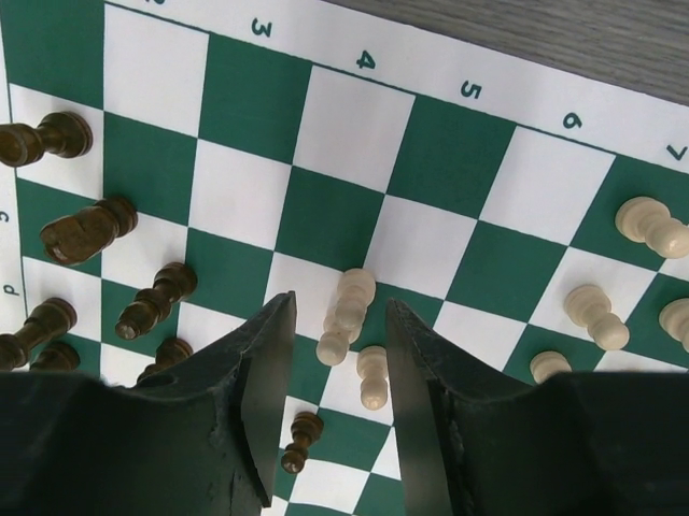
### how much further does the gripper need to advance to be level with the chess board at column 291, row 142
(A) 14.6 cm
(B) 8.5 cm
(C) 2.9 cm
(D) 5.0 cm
D

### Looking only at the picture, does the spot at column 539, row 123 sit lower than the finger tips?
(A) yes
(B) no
B

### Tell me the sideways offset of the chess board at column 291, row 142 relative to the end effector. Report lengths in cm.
1.8 cm to the left

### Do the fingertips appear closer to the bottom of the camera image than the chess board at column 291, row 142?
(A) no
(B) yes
B

